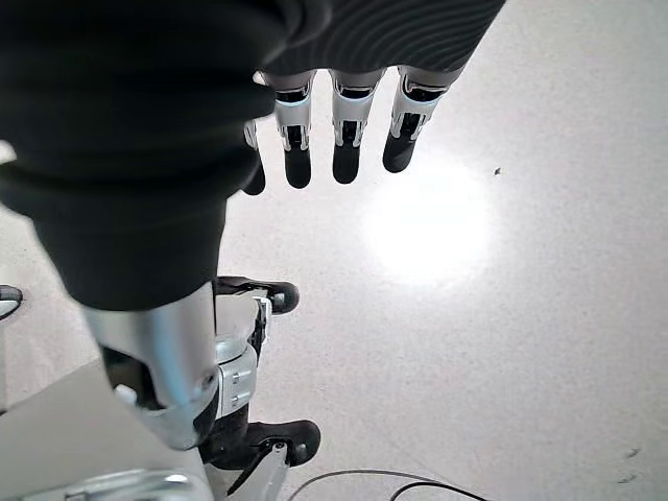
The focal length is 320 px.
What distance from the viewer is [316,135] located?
0.649 meters

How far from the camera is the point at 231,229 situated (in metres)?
0.639

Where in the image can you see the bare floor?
(523, 312)

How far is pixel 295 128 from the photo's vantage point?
0.137 meters

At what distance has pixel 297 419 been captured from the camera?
0.609 meters
